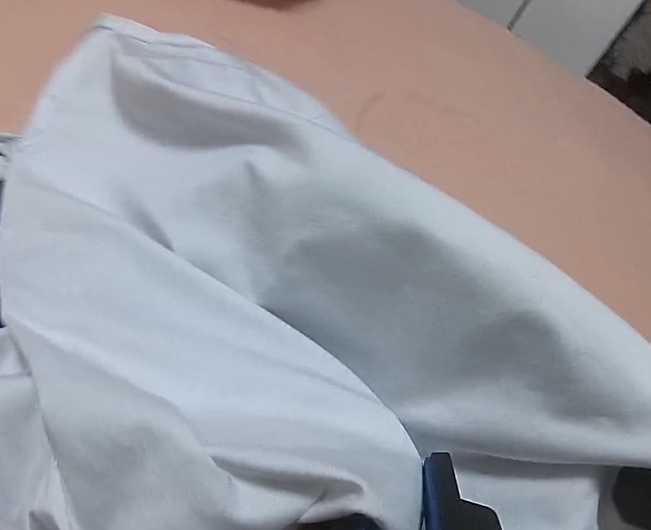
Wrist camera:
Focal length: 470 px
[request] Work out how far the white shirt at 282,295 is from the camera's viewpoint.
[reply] 143 mm
